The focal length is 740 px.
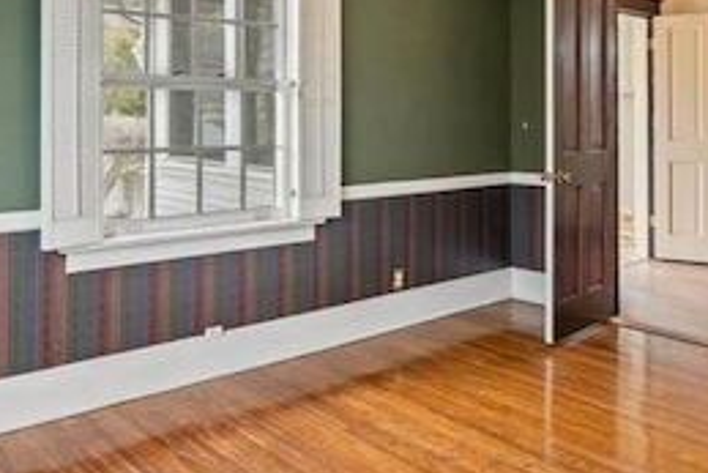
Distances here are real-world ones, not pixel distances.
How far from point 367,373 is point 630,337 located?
1.65 m

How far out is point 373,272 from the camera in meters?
4.37

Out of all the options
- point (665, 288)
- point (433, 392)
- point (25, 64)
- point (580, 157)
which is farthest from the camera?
point (665, 288)

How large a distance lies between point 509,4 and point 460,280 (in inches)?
76.1

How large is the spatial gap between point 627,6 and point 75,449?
224 inches

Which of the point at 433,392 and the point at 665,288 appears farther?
the point at 665,288

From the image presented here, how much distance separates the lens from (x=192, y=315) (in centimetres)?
354

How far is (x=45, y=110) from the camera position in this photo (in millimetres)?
2844

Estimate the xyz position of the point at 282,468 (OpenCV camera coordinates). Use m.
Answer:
(-0.27, 0.81, 2.80)

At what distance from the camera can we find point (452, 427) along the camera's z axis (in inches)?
126

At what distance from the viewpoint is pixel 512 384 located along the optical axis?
3703mm

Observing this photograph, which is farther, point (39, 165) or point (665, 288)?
point (665, 288)

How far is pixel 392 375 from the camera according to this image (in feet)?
12.4

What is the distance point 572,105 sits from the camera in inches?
170

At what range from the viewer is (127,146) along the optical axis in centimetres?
322

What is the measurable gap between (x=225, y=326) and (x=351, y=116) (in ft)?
4.50

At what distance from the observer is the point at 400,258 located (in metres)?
4.53

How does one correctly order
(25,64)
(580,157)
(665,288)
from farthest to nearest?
(665,288) → (580,157) → (25,64)

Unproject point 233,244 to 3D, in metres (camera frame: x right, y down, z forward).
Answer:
(-0.61, 0.02, 3.67)

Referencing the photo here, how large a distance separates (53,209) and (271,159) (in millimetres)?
1258

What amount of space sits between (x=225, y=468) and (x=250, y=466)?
3.5 inches

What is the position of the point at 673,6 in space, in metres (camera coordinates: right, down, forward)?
(2.87, -2.12, 6.76)

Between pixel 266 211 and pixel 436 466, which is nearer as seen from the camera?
pixel 436 466
